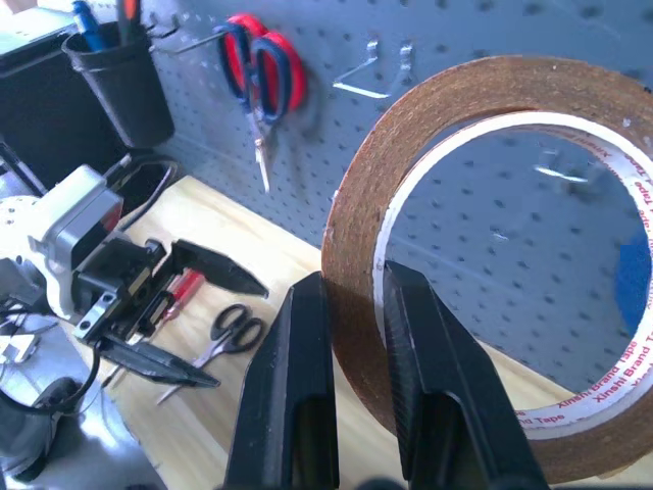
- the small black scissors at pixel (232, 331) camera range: 45.1cm
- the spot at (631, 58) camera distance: 17.5cm
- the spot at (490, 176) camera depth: 26.3cm
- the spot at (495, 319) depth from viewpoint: 35.4cm
